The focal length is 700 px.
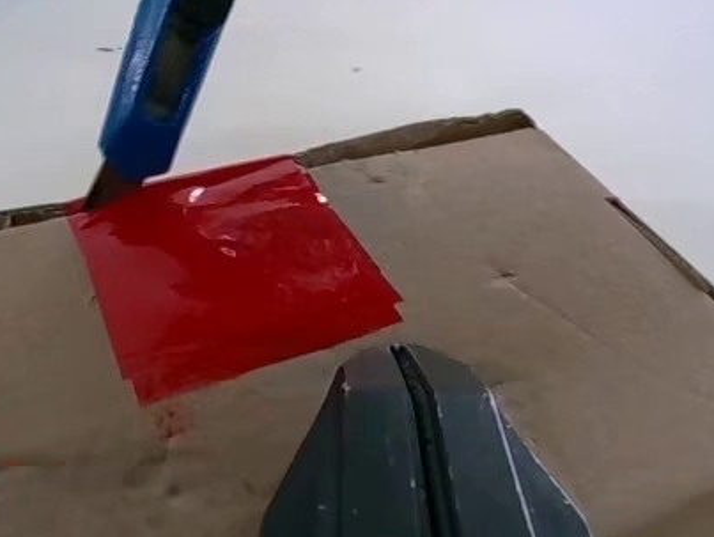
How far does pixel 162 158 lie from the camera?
0.135 meters

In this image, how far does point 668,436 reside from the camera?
0.103 metres

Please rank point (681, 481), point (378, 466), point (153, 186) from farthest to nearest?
point (153, 186)
point (681, 481)
point (378, 466)

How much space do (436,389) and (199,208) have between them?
68 mm

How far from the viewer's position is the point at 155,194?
0.442 ft

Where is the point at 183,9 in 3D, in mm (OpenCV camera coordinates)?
(-29, -42, 118)

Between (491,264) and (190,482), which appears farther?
(491,264)

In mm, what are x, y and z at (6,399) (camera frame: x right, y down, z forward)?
(-51, 19, 100)

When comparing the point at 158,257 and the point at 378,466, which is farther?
the point at 158,257

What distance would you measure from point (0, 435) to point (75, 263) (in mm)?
35

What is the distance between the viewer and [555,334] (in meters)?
0.119

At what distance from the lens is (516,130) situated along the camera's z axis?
0.557 feet

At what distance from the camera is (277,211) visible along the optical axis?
5.27 inches

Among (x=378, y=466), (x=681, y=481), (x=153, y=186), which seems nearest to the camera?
(x=378, y=466)

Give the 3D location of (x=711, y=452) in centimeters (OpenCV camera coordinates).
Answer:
(5.2, 2.7, 10.2)

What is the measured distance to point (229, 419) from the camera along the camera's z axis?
0.327 feet

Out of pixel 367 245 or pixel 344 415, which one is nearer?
pixel 344 415

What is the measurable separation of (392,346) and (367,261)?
0.028 m

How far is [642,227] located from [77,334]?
10.8cm

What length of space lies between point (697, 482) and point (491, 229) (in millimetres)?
60

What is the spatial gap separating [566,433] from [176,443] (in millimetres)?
57

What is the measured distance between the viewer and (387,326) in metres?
0.115

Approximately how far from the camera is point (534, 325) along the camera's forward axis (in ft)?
0.393
